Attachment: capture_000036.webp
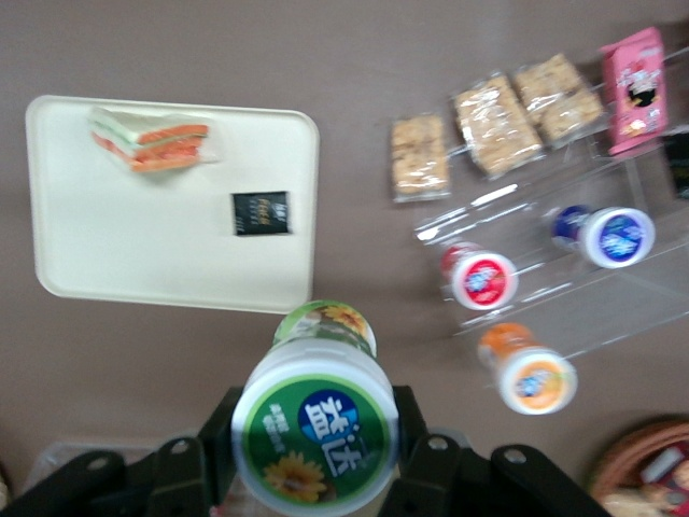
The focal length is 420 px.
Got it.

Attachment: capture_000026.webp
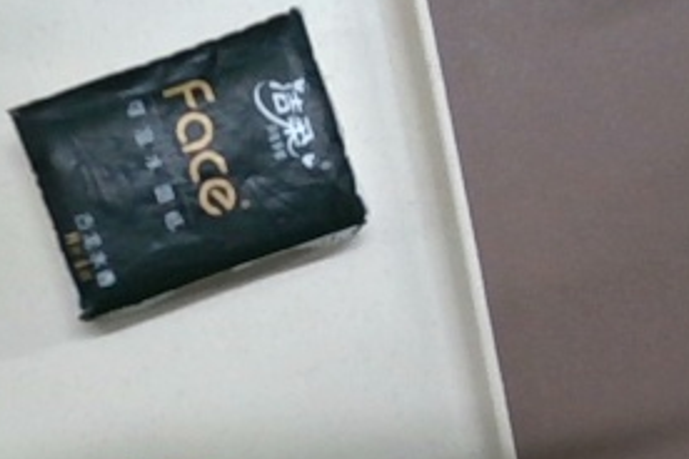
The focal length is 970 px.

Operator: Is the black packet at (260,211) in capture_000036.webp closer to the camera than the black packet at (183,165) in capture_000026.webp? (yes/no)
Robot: no
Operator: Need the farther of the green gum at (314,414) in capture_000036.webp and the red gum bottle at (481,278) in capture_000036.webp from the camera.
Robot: the red gum bottle
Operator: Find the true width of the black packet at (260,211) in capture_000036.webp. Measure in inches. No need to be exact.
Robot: 3 inches
